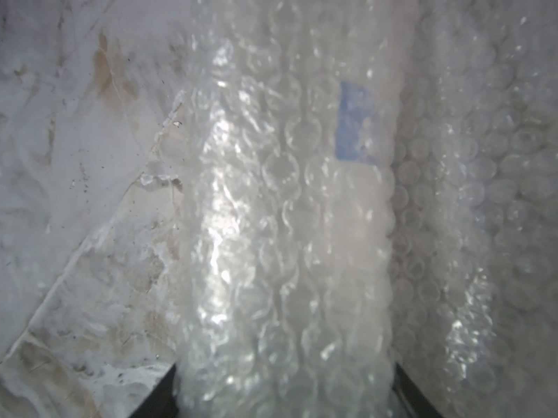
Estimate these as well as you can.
> Could you tell me how far apart point (49, 271) and point (527, 223) really are? Answer in millimetres. Just the number.
260
> Find the distance between point (148, 147) and the camera. Answer in millimetres. Just the number.
144
> Depth check: which is nearer the camera, point (527, 223) or point (328, 349)?
point (328, 349)
> Compute the depth of point (556, 72) in camera coordinates. Answer in millimetres. Just the number.
97
> What's the z-distance of point (123, 296) from the camera? Answer in millimetres. Just the number.
139
> please estimate depth for point (63, 347)
Answer in millimetres. Just the number.
146
